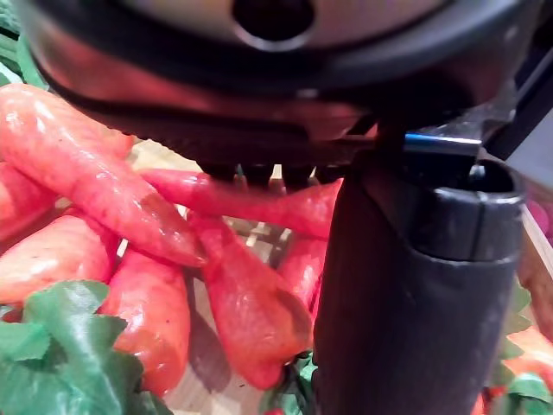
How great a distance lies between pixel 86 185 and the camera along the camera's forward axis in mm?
117

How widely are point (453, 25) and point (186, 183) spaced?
0.130 metres

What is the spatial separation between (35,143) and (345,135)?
0.139 meters

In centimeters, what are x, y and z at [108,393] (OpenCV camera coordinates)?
(-4.9, 4.7, 7.0)

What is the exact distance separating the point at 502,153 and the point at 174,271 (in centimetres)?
63.4

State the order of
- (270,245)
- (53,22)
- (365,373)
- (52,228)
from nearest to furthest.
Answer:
(53,22)
(365,373)
(52,228)
(270,245)

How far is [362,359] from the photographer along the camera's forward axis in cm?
6.1

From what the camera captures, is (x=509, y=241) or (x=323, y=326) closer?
(x=509, y=241)

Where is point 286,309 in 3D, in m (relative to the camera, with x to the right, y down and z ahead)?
(-0.001, 0.040, 0.115)

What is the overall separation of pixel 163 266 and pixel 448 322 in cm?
10.9

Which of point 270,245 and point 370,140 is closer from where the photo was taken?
point 370,140

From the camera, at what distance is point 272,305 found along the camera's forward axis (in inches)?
4.54

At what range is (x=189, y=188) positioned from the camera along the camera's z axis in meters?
0.140

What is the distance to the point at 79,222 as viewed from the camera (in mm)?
118

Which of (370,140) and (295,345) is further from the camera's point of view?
(295,345)

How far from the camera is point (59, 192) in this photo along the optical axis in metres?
0.120

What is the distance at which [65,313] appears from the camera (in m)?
0.074

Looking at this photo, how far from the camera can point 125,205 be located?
0.117m

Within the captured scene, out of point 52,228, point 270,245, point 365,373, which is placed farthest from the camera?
point 270,245

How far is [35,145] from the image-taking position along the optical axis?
0.115 metres

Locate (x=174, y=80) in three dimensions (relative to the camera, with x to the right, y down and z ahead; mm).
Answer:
(-19, -24, 44)

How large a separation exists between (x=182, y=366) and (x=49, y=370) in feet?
0.154

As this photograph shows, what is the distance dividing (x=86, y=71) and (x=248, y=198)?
94 millimetres
